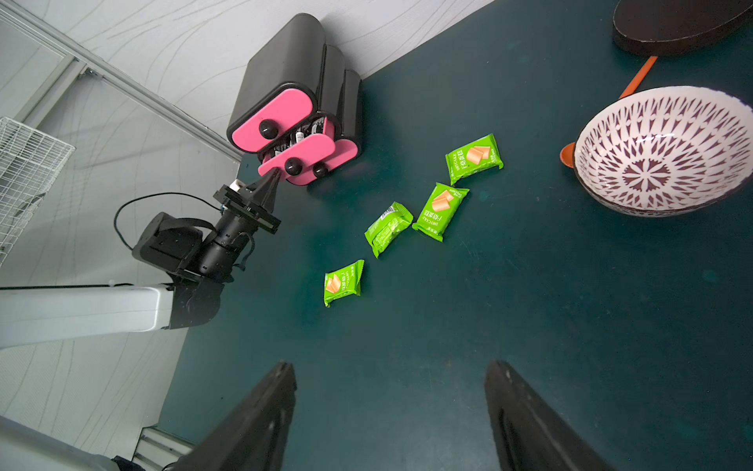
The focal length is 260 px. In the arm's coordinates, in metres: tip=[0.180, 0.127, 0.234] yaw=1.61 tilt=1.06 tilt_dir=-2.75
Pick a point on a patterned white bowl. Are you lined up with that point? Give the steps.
Patterned white bowl: pixel (662, 156)
Spot straight below the gripper: (507, 384)
Offset right in the picture ~ 0.181 m
Offset up in the picture ~ 0.181 m
Picture right, in the arm's axes = (cos(yaw), sin(yaw)) = (cos(1.61), sin(1.61)) = (-0.039, 0.999)
Picture up, in the arm's axes = (-sin(yaw), cos(yaw)) = (-0.999, -0.039)
Move = offset right * picture right + offset up * picture up = 0.181 * (-0.039, 0.999) + 0.181 * (-0.999, -0.039) = (-0.188, 0.174) m
New position = tip + move = (0.180, 0.127) + (-0.188, 0.174) = (-0.008, 0.301) m
Length of the move = sqrt((-0.188)**2 + 0.174**2) = 0.256 m
Lined up (within 0.02 m)? 0.256 >= 0.02, so no
